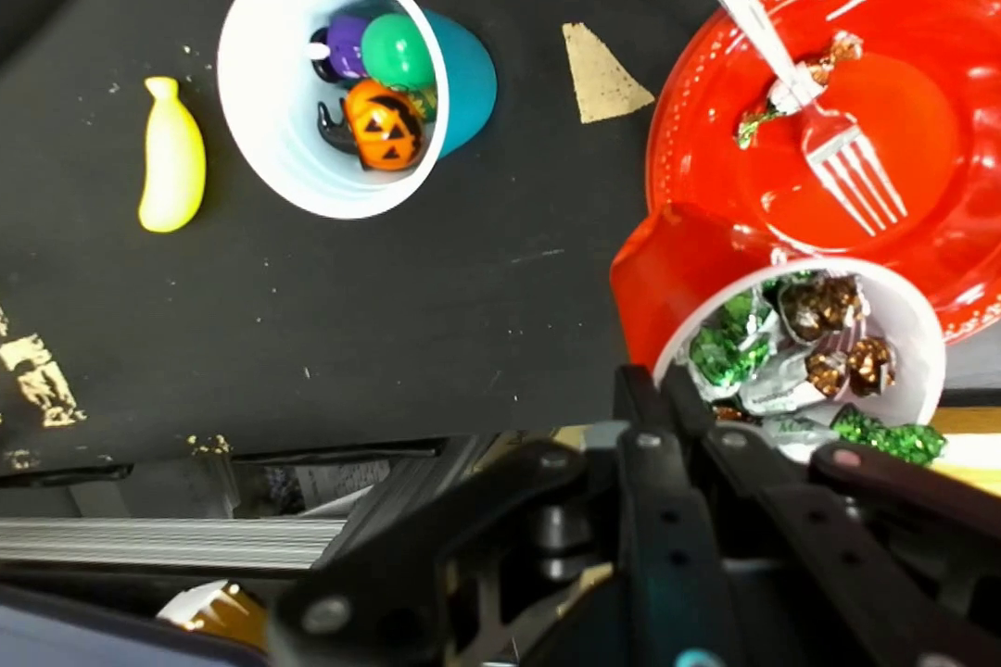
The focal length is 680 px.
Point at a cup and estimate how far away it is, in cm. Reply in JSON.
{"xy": [274, 91], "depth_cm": 29.4}
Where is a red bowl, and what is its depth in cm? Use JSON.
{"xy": [975, 91], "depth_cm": 29.5}
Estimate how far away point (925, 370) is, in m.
0.17
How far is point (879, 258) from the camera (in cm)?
33.9
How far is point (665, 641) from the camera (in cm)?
7.2
